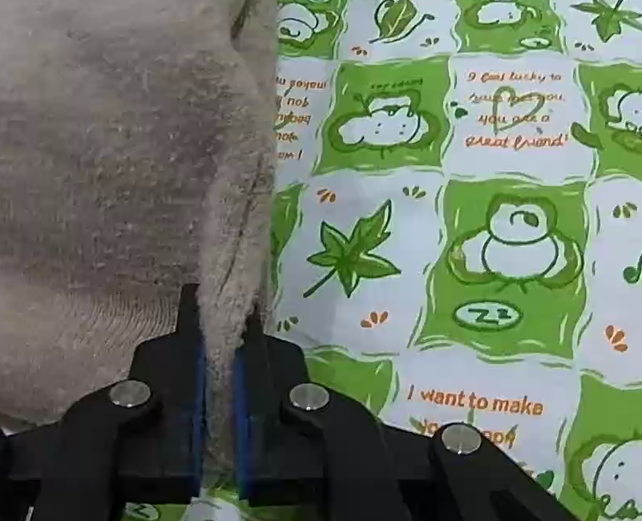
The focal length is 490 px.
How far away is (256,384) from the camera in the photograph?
0.089 metres

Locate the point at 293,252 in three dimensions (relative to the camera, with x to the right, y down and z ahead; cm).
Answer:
(-0.7, -0.2, 13.2)

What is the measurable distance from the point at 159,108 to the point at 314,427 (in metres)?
0.079

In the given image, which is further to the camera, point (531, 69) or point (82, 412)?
point (531, 69)

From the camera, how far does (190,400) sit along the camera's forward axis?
0.084 metres

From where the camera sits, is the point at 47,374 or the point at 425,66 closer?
the point at 47,374

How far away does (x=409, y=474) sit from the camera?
76 millimetres

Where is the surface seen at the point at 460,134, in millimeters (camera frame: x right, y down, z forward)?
(40, -33, 131)

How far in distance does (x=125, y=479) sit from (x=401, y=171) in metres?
0.100

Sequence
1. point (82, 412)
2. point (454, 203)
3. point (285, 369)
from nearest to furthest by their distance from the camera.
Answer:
point (82, 412) < point (285, 369) < point (454, 203)

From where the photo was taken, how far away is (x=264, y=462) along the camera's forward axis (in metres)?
0.075

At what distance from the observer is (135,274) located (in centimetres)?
10.8

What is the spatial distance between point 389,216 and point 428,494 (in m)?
0.071

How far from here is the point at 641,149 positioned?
111 millimetres

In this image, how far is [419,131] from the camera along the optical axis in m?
0.136

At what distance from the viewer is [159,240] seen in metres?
0.109

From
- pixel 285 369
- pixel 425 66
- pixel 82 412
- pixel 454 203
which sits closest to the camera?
pixel 82 412

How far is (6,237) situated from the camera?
0.109 metres

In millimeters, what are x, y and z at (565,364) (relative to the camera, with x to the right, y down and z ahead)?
(52, 23, 95)

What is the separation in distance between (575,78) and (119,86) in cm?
12.9

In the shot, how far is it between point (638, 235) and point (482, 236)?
40 mm

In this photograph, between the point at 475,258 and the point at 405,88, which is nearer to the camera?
the point at 475,258

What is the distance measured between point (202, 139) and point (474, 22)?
0.104 metres
